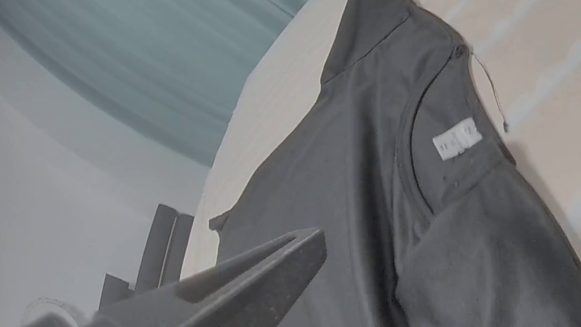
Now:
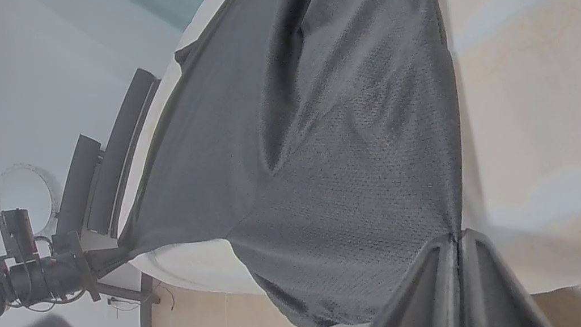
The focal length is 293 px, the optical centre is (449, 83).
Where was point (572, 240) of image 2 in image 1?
out of view
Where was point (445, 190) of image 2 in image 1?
out of view
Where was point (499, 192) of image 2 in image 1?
out of view
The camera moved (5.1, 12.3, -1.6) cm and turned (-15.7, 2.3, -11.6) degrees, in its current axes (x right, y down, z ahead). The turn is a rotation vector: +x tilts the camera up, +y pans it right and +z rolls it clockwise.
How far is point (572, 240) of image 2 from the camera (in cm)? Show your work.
Match in image 1: out of view, so can't triangulate
Estimated depth ≈ 8.6 cm
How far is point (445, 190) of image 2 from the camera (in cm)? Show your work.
Match in image 1: out of view, so can't triangulate
Estimated depth ≈ 9.8 cm
